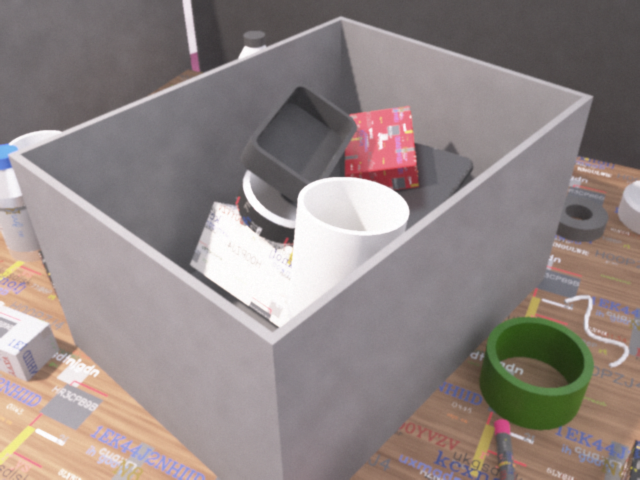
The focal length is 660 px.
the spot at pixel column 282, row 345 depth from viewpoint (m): 0.373
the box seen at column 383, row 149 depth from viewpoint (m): 0.639
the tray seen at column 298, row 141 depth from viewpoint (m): 0.617
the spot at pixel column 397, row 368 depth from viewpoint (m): 0.518
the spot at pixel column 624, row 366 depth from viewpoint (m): 0.633
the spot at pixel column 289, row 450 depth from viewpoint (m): 0.437
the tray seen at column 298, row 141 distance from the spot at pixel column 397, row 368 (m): 0.231
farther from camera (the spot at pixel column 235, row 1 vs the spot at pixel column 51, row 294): spot at pixel column 235, row 1
